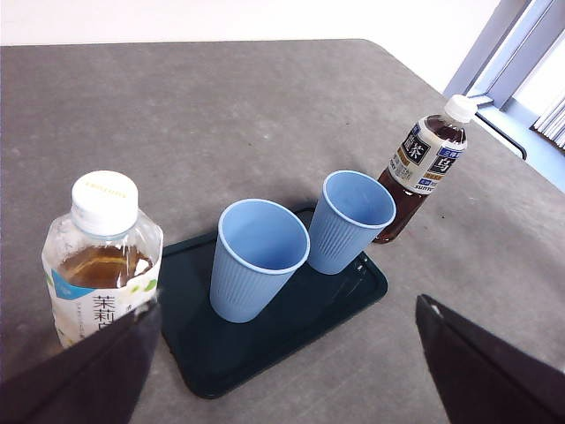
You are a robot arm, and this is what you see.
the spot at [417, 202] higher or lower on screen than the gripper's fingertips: Higher.
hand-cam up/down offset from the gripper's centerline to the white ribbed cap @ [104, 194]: Up: 0.4 in.
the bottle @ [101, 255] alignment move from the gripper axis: Left: 3.9 in; down: 0.9 in.
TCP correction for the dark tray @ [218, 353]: Left: 2.7 in; down: 7.3 in.
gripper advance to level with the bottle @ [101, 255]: 3.2 in.
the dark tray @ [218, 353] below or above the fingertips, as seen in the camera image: Below.
